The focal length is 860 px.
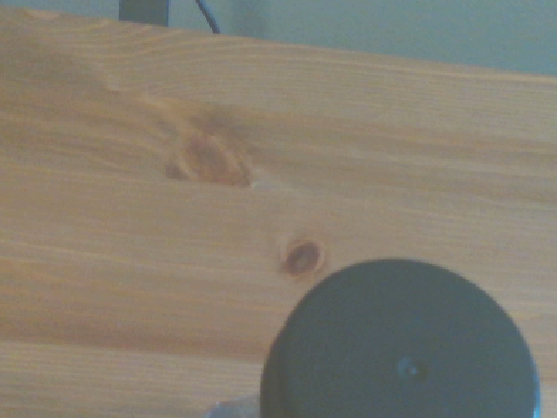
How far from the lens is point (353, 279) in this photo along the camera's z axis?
0.137m

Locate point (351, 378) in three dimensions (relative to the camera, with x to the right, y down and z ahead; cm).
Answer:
(1.1, 2.6, 12.9)

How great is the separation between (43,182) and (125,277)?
0.057 metres

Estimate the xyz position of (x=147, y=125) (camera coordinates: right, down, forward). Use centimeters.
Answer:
(-5.9, -3.7, 38.8)

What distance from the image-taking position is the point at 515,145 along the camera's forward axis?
404 millimetres

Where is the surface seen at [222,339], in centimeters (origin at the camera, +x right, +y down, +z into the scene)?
(-2.2, 5.1, 33.7)

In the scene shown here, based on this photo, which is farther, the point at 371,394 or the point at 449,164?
the point at 449,164

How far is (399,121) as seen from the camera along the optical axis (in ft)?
1.327

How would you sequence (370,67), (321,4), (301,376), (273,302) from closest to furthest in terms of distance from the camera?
(301,376) < (273,302) < (370,67) < (321,4)

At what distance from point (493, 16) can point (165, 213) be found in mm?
506

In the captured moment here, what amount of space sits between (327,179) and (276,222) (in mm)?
33

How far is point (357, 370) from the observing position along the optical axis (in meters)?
0.129

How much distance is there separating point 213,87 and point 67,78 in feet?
0.216

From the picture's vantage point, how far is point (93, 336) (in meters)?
0.332

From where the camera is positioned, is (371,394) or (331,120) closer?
(371,394)

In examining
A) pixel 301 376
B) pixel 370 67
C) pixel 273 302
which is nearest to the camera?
pixel 301 376

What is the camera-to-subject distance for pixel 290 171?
384 mm

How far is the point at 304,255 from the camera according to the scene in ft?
1.185

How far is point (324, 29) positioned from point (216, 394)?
0.530 m

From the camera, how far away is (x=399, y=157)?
0.394 meters

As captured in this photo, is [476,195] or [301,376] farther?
[476,195]

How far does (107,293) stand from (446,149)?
0.168 metres

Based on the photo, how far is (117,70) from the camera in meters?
0.402
